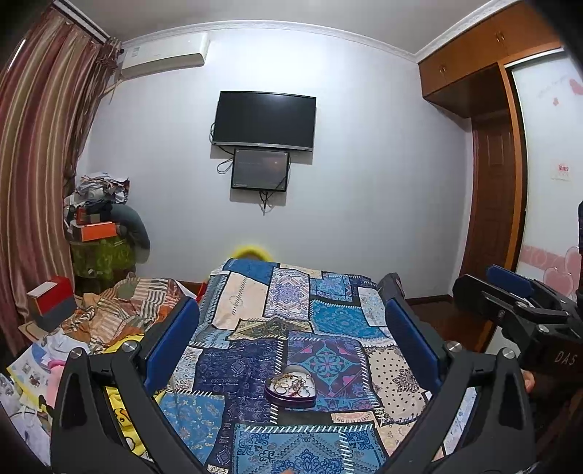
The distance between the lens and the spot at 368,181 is 1.68 metres.
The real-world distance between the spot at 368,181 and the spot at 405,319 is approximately 1.74 metres.
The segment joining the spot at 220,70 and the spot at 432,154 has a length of 2.01 metres.
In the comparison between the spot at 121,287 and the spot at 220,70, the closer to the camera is the spot at 121,287.
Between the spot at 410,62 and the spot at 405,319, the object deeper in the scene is the spot at 410,62.
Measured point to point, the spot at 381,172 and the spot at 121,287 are 1.98 metres apart.
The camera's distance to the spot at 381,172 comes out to 1.68 metres.
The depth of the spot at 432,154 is 1.70 metres.
